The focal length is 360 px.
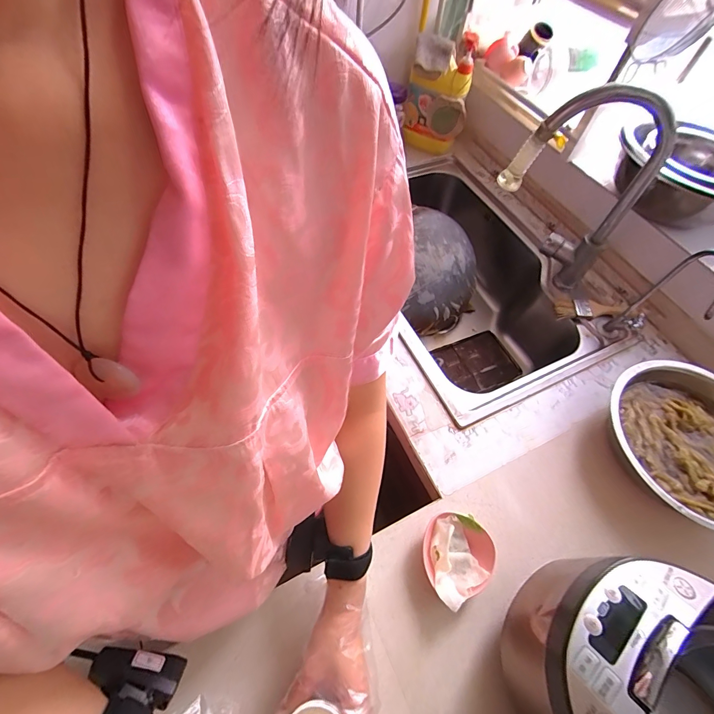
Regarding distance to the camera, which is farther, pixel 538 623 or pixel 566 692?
pixel 538 623

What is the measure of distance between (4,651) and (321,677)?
278mm

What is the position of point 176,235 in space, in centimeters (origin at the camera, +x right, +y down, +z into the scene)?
(-7.3, -4.9, 14.4)

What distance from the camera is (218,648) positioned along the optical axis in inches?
16.01

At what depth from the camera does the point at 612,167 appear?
0.691 metres

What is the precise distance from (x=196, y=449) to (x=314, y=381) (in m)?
0.099

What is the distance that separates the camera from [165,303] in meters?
0.155

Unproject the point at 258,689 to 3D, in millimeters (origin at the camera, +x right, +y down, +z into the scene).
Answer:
(-118, 398, 426)

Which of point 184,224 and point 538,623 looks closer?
point 184,224

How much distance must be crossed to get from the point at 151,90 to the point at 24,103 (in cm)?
3.9

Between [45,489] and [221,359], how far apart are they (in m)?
0.103

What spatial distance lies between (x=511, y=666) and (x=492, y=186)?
3.112 feet

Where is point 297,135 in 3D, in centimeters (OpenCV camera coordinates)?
(-2.8, -10.5, 16.8)

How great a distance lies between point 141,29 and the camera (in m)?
0.122

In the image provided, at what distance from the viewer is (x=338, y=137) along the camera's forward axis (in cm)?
18.3

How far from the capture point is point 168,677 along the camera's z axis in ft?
0.971

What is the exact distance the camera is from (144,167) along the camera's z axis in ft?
0.468

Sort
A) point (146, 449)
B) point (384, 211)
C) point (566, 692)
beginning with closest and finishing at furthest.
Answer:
point (146, 449) → point (384, 211) → point (566, 692)

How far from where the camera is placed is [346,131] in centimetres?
18.3

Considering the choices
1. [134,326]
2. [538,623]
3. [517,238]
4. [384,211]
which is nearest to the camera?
[134,326]

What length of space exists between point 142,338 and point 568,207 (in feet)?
3.051

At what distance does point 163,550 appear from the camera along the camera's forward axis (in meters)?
0.241

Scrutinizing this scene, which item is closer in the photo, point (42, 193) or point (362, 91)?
point (42, 193)
